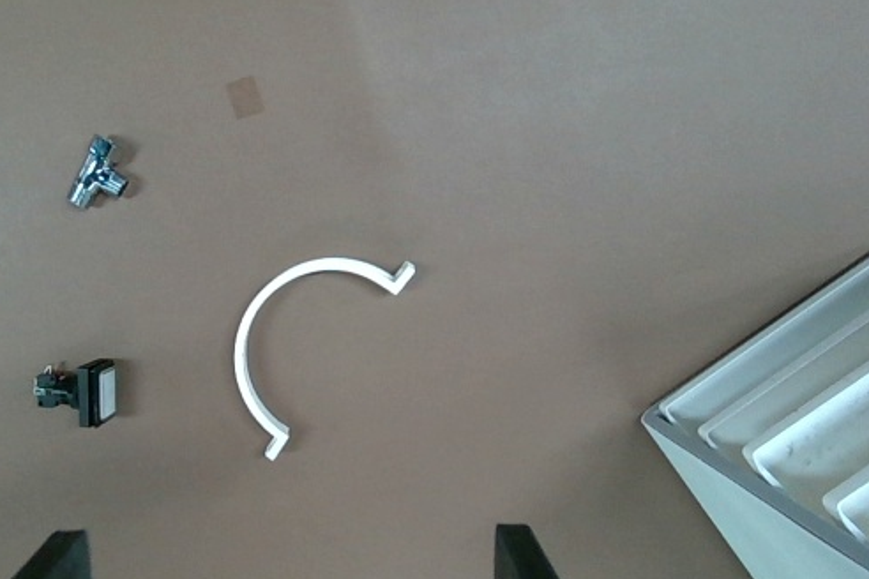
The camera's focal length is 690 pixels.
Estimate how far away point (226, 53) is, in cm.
54.4
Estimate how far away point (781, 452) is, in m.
0.444
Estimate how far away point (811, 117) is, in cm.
56.5
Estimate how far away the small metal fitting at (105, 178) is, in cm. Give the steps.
Actual size ≈ 3.8 cm
Edges: (81, 168), (127, 188)
Size in the image = √((127 - 81)² + (188 - 168)²) = 50 px
Depth = focal length × actual size / size in the image = 690 × 3.8 / 50 = 52.4 cm
